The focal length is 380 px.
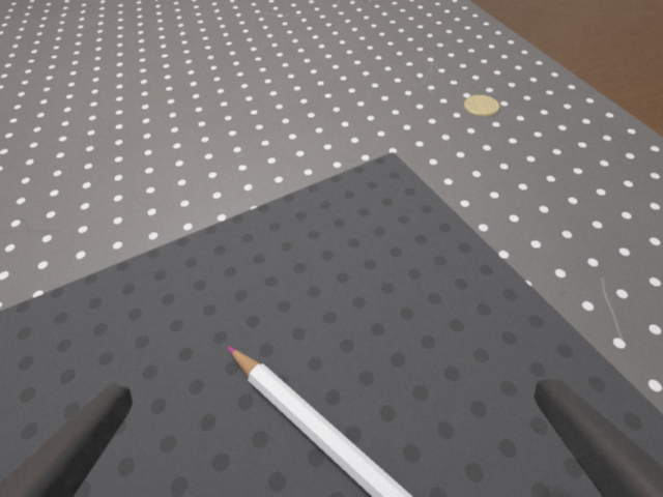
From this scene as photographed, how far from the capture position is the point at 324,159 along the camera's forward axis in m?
0.23

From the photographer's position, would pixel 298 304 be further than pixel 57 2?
No

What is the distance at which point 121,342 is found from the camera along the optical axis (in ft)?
0.54

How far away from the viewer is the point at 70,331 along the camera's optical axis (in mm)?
168

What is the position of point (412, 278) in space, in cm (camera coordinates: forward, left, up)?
(17.8, -3.8, -1.4)

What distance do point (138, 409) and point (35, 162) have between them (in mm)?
188

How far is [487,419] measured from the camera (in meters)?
0.14

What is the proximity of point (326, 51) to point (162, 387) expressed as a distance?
0.916 ft

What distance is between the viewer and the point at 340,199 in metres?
0.21

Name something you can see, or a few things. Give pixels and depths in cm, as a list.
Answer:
- coin (482, 106): 25.5 cm
- pencil (320, 430): 13.3 cm

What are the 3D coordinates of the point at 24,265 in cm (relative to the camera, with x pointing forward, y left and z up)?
(19.2, 15.6, -0.9)

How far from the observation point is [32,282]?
0.608 ft

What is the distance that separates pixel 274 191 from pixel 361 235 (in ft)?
0.19

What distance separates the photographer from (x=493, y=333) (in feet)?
0.53

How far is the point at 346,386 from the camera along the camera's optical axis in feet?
0.49

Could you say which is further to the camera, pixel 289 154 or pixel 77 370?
pixel 289 154

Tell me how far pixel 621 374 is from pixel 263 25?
0.37 metres

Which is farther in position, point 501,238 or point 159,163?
point 159,163
